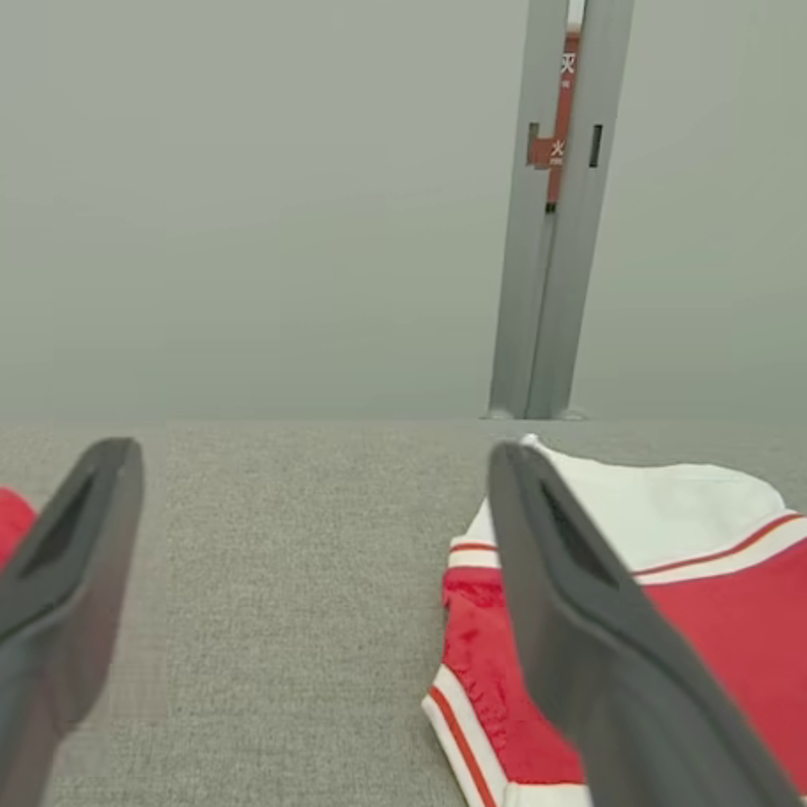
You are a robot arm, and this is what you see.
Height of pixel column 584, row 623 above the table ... 170 mm
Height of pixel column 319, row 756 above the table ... 0 mm
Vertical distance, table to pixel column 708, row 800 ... 170 mm
